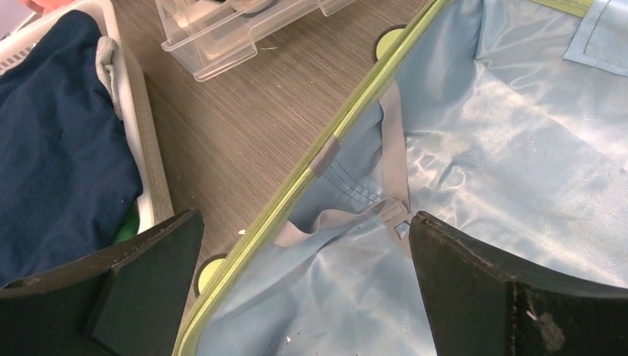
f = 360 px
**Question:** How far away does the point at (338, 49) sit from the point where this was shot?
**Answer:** 0.440 meters

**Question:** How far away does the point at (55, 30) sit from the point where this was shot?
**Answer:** 0.408 meters

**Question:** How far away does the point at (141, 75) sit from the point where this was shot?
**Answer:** 0.481 meters

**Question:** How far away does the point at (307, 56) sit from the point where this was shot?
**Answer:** 0.449 meters

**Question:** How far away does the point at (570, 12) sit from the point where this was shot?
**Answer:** 0.272 meters

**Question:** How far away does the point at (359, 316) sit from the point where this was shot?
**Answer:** 0.327 meters

